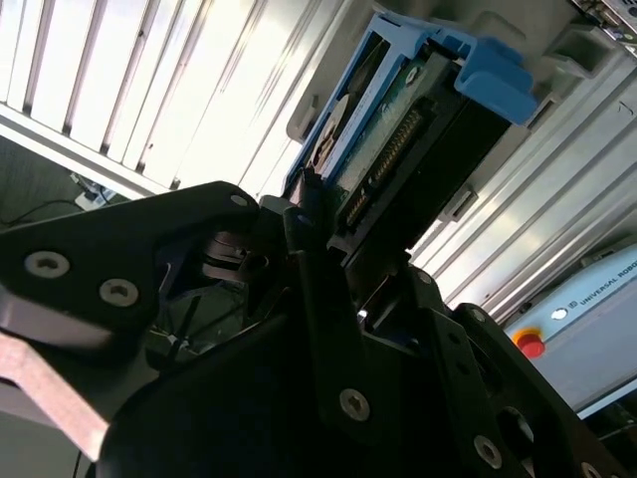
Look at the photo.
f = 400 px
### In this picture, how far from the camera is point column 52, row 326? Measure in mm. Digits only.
62

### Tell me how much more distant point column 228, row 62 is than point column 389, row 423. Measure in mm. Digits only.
298

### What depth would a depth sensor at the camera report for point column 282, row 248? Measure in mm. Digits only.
114

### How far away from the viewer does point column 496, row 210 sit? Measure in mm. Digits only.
439

